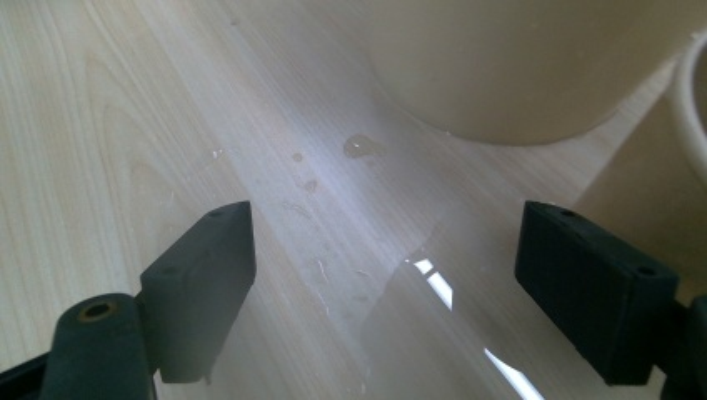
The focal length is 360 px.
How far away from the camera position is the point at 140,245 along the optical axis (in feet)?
0.48

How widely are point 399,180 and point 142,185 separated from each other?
4.46 inches

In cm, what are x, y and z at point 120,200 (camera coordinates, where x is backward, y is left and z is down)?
(-15.7, 10.1, 0.1)

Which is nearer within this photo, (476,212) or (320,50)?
(476,212)

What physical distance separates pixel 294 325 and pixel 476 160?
3.99 inches

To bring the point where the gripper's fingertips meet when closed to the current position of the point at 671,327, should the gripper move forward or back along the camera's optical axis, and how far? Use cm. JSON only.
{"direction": "back", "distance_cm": 5.2}

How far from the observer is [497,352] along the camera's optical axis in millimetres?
124

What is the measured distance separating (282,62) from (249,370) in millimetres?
147

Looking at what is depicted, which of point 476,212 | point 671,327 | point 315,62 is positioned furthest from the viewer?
point 315,62

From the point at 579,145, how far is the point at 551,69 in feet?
0.18

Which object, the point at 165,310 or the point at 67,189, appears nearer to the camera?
the point at 165,310

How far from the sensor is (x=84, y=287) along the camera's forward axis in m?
0.14

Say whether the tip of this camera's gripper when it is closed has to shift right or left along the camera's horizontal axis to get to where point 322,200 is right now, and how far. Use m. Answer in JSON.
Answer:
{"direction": "left", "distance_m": 0.022}

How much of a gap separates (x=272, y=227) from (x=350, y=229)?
3.2cm

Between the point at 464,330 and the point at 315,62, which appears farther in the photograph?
the point at 315,62

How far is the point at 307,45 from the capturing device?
195 mm

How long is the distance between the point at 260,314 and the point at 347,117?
0.10 metres

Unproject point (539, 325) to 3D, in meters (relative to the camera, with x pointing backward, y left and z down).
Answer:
(-0.127, -0.066, 0.045)

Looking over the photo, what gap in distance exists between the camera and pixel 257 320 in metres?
0.13

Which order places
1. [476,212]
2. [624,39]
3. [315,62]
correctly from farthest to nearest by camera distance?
[315,62]
[476,212]
[624,39]

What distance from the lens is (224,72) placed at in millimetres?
189

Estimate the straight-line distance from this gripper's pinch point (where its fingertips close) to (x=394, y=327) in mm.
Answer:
43

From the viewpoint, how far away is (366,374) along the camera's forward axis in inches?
4.84

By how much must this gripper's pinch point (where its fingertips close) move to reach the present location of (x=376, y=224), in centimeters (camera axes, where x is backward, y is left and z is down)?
(-3.5, -0.1, 0.3)

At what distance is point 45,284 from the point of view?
14.2 centimetres

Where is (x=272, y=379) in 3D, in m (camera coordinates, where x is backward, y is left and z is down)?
(-0.124, 0.028, 0.062)

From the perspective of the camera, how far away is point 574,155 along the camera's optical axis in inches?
6.17
